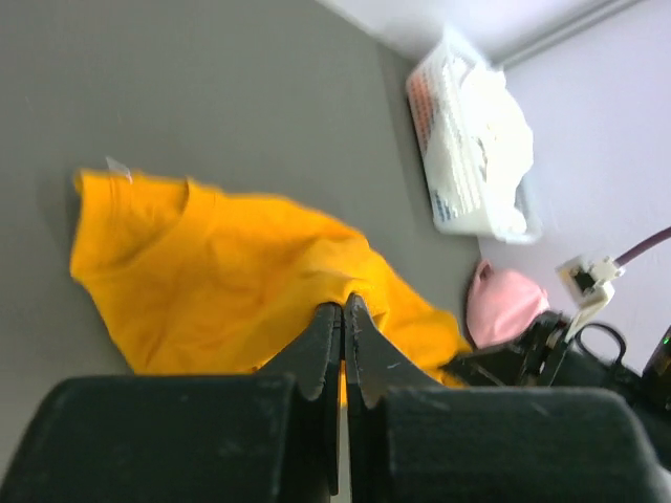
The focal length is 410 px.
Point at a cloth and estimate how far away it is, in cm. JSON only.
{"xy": [203, 278], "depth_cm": 31.3}
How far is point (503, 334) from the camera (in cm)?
64.9
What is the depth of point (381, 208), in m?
0.567
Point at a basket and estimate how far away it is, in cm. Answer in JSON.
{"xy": [462, 206], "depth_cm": 62.4}
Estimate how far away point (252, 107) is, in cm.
42.7
